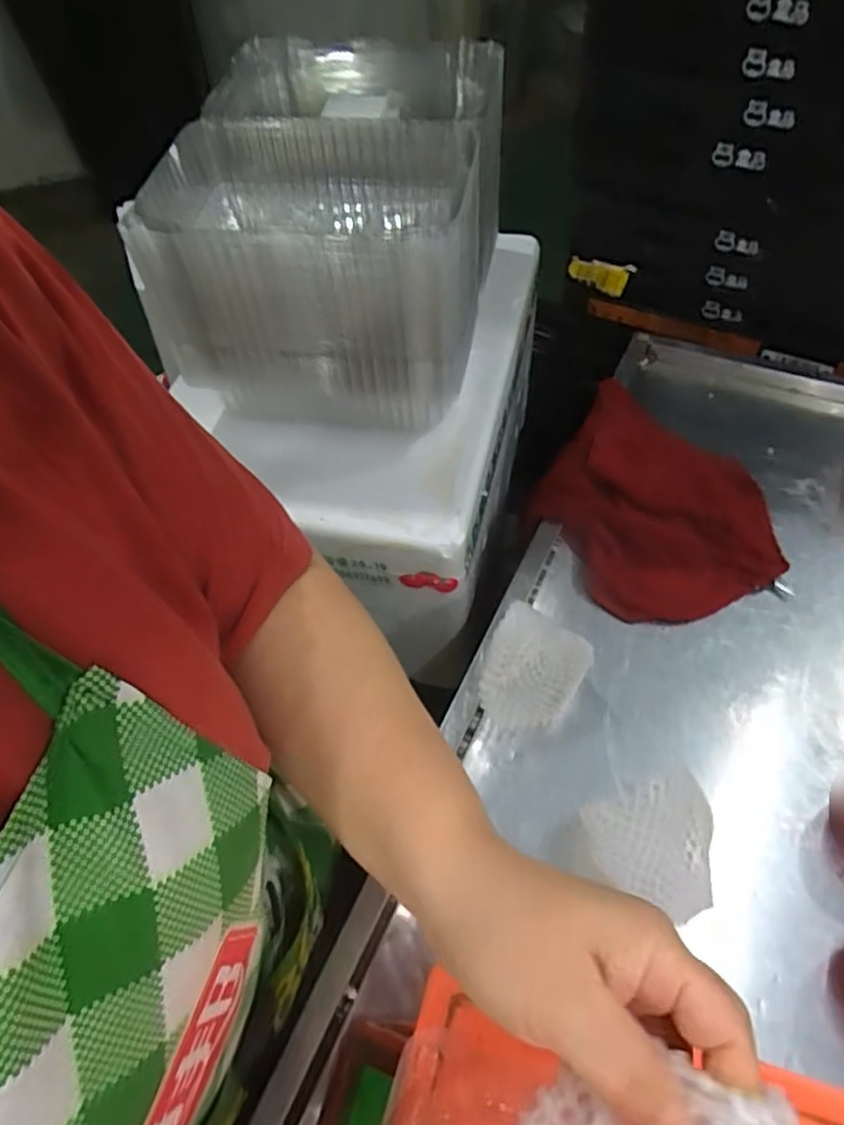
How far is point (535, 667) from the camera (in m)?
0.538
